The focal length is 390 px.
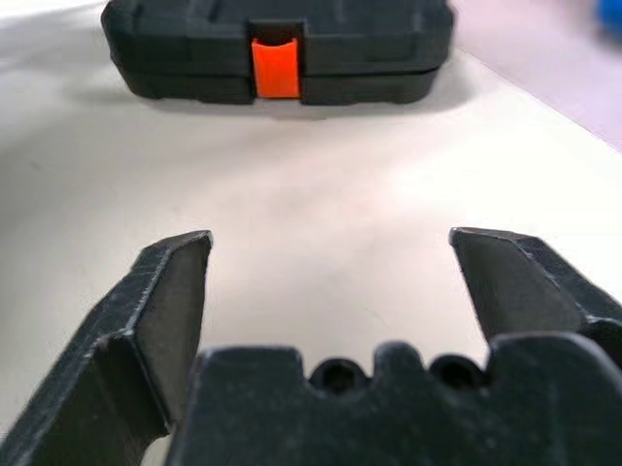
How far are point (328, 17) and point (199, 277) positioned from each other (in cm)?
19.7

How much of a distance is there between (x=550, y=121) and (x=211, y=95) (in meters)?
0.219

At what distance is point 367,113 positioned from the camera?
0.251m

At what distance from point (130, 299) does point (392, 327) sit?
0.337 feet

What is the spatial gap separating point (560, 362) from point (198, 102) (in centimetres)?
26.2

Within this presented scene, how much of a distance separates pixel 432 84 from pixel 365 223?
0.126m

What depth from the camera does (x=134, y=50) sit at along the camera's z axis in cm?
23.5

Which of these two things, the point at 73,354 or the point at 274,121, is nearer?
the point at 73,354

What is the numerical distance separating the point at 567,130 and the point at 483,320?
0.685ft

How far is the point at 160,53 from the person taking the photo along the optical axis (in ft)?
0.769

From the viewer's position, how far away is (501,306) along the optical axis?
8.0 centimetres

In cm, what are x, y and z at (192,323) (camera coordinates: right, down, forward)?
(-2.5, 2.0, 8.2)

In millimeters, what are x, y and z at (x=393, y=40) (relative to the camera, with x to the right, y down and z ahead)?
(50, -112, 223)

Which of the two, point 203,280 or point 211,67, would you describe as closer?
point 203,280

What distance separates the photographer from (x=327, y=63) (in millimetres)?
232

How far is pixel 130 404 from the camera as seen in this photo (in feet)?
0.199

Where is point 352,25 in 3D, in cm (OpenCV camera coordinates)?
(2.6, -12.1, 22.5)

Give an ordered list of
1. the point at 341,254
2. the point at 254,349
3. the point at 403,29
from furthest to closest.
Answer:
the point at 403,29 > the point at 341,254 > the point at 254,349

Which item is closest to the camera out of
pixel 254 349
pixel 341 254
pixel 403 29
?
pixel 254 349

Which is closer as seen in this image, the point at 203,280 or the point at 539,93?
the point at 203,280

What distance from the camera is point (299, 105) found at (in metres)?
0.257

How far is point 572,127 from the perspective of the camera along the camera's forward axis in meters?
0.239

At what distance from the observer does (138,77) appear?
249 mm
